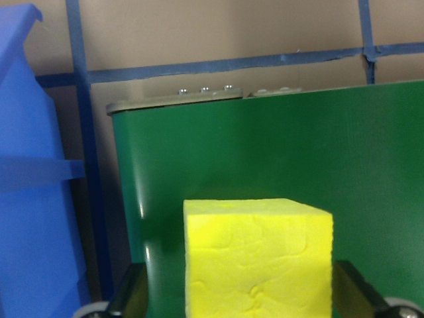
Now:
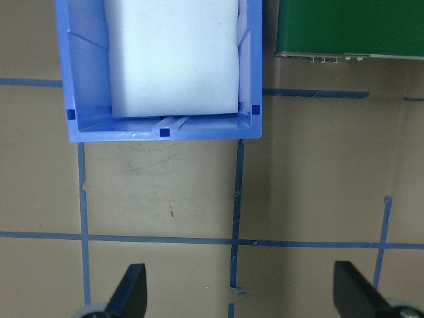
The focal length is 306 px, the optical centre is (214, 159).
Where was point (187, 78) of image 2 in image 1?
out of view
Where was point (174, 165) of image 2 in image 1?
out of view
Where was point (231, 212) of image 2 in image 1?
out of view
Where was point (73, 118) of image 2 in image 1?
out of view
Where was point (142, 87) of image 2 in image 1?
out of view
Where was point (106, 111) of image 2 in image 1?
out of view
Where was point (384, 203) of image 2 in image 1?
out of view
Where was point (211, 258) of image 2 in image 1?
out of view
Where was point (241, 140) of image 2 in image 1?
out of view
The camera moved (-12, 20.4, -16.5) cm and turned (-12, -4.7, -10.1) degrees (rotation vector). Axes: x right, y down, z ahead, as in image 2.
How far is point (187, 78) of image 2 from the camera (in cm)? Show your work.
Same point in image 1: out of view, so can't triangulate
Depth by eye ≈ 41.0 cm
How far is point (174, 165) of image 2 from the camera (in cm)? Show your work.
Same point in image 1: out of view, so can't triangulate
Depth by eye ≈ 47.0 cm
